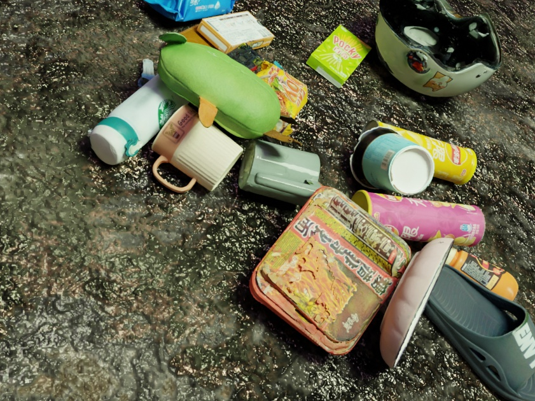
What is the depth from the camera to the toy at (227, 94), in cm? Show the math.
Edges: (159, 55), (298, 143)
Physical size across the line of sight ≈ 24.0 cm
Size in the image = √((298 − 159)² + (143 − 55)²) = 165 px
Focal length ≈ 580 px
Depth = focal length × physical size ÷ size in the image = 580 × 24.0 ÷ 165 = 84.4 cm
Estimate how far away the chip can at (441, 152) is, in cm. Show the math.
Edges: (365, 130), (477, 163)
Physical size across the line of sight ≈ 21.3 cm
Size in the image = √((477 − 365)² + (163 − 130)²) = 117 px
Depth = focal length × physical size ÷ size in the image = 580 × 21.3 ÷ 117 = 105.6 cm
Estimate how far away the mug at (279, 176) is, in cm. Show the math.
Edges: (240, 164), (320, 184)
Physical size across the line of sight ≈ 12.2 cm
Size in the image = √((320 − 240)² + (184 − 164)²) = 82 px
Depth = focal length × physical size ÷ size in the image = 580 × 12.2 ÷ 82 = 86.3 cm
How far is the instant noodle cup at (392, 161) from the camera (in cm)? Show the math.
Edges: (350, 161), (433, 161)
Physical size across the line of sight ≈ 13.6 cm
Size in the image = 433 − 350 = 83 px
Depth = focal length × physical size ÷ size in the image = 580 × 13.6 ÷ 83 = 95.0 cm
